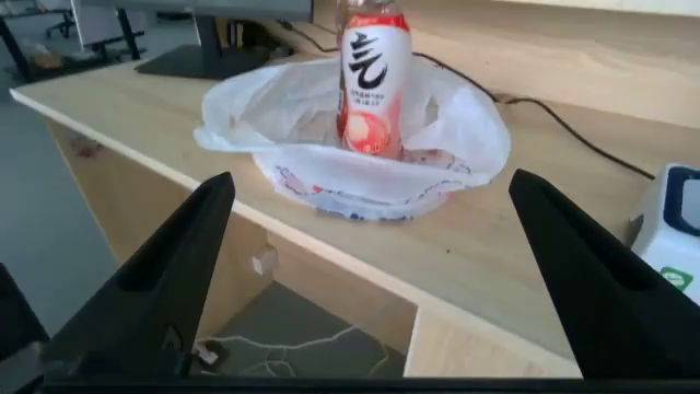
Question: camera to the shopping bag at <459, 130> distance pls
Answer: Approximately 35.7 cm.

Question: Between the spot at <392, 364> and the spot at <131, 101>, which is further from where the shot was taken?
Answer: I'd go with the spot at <392, 364>.

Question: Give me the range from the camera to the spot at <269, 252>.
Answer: Roughly 134.8 cm from the viewpoint.

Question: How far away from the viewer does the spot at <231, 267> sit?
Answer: Around 125.6 cm.

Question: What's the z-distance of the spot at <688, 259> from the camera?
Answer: Roughly 25.8 cm from the viewpoint.

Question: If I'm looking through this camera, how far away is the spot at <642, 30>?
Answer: The spot at <642, 30> sits about 50.0 cm away.

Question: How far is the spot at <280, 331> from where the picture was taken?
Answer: 129.3 cm, roughly.

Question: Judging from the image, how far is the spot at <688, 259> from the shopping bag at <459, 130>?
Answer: 20.4 cm

